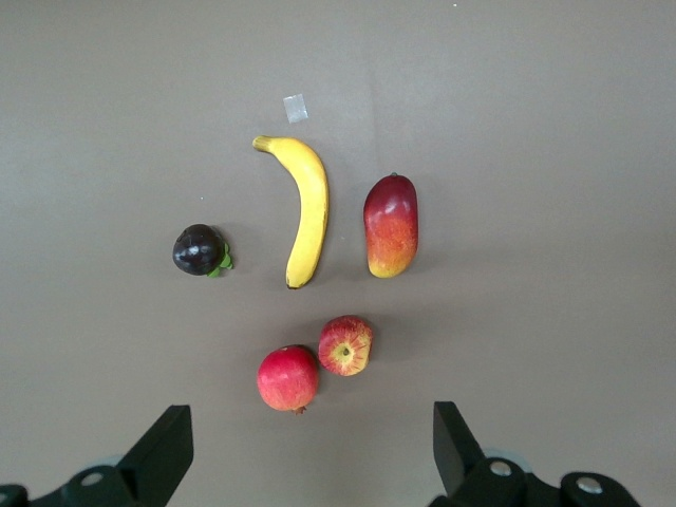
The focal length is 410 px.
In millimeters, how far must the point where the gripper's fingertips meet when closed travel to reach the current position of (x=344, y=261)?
365

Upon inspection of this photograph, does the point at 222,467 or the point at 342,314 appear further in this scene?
the point at 222,467

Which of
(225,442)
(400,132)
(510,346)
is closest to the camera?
(400,132)

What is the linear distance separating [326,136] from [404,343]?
28.2 cm

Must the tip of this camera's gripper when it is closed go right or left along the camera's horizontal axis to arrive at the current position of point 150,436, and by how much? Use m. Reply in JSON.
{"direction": "left", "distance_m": 0.049}

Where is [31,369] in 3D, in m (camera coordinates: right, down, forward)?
(-0.446, 0.160, 0.583)

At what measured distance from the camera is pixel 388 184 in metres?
0.46

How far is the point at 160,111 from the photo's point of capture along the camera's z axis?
19.68 inches

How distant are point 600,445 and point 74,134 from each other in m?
0.80

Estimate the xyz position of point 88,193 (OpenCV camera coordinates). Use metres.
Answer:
(-0.328, -0.083, 0.526)

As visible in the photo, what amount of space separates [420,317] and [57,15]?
576mm

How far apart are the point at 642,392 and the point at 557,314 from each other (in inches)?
6.33

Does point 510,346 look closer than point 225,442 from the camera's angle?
Yes

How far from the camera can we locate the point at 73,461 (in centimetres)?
61.1

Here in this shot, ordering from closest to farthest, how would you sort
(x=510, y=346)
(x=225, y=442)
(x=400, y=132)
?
(x=400, y=132), (x=510, y=346), (x=225, y=442)

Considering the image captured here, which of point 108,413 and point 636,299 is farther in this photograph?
point 108,413

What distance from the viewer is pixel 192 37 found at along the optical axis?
0.48 meters

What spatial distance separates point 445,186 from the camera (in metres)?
0.50

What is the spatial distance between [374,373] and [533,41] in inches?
17.57

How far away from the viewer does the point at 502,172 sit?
49.0 cm

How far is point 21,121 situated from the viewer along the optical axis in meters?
0.51

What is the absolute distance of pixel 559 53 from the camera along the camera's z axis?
461 mm

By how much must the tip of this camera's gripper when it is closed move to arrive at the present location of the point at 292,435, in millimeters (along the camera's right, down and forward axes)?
(-60, 190, 415)

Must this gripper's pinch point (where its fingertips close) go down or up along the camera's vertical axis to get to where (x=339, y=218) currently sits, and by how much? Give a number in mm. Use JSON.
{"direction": "up", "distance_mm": 112}

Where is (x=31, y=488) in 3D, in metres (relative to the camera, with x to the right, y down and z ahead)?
(-0.475, 0.353, 0.624)

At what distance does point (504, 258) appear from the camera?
51.0 cm

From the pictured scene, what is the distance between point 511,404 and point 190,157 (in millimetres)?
529
